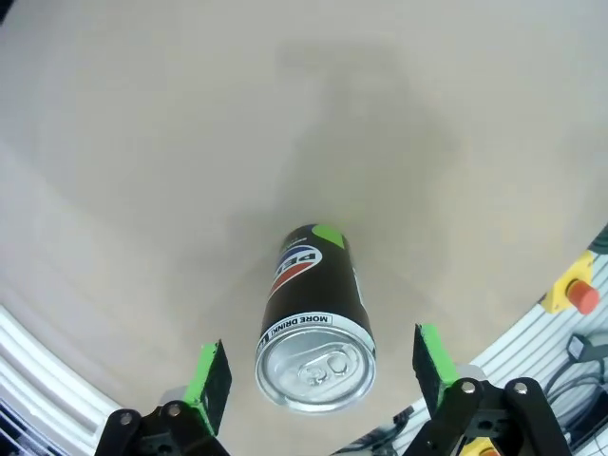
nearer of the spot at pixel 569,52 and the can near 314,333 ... The can near 314,333
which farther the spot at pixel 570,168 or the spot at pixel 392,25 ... The spot at pixel 570,168
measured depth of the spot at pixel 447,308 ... 28.9 centimetres
